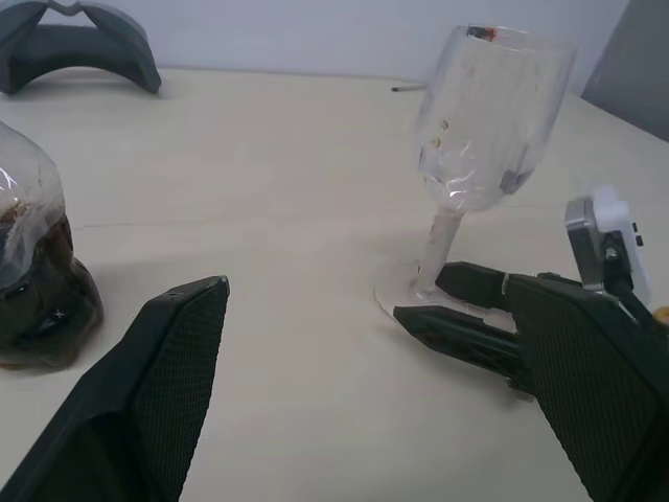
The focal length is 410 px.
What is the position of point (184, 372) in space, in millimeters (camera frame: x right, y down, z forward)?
(-27, 21, 73)

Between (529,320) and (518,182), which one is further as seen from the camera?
(518,182)

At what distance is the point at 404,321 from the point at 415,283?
0.06m

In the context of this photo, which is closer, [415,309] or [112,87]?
[415,309]

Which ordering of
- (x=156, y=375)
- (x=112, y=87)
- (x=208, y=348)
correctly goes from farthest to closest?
(x=112, y=87) → (x=208, y=348) → (x=156, y=375)

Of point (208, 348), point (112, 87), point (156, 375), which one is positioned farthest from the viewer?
point (112, 87)

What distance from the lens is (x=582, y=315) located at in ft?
0.24

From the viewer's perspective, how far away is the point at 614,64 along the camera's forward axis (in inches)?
33.96

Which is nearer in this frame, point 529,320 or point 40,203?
point 529,320

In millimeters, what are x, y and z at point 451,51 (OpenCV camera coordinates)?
(58, -101, 204)

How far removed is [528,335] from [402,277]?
0.22 metres

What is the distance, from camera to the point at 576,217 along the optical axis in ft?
0.69

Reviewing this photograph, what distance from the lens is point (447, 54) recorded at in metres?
0.21

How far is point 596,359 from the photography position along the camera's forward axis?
0.226ft

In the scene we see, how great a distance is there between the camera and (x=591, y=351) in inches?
2.77

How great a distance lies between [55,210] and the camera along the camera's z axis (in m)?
0.20

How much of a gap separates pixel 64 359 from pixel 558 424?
0.784 feet

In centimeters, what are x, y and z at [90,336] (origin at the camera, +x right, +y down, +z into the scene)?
(-14.4, 4.8, 24.2)

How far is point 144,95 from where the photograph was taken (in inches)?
19.66

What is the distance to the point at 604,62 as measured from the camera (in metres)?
0.88

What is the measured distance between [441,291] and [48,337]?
24.7cm

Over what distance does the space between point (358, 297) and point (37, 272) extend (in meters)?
0.19

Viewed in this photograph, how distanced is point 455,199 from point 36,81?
52.5 cm
